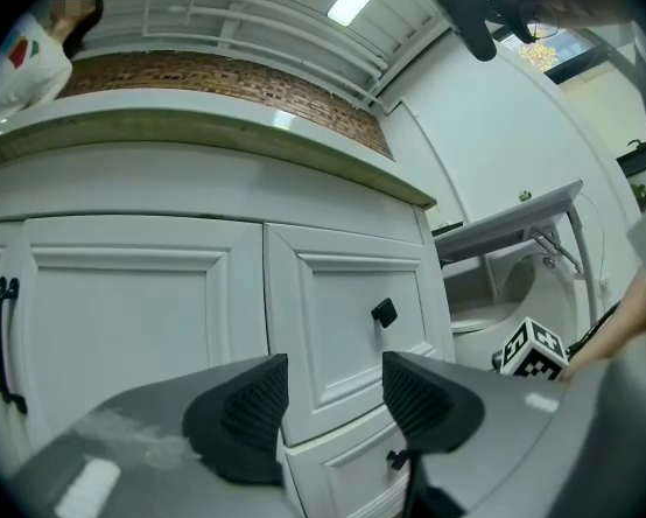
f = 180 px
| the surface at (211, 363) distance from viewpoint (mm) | 117 |
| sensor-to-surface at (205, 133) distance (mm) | 148 |
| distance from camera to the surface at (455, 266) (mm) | 952 |
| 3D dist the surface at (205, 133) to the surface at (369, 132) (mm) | 1659 |
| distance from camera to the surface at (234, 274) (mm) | 144 |
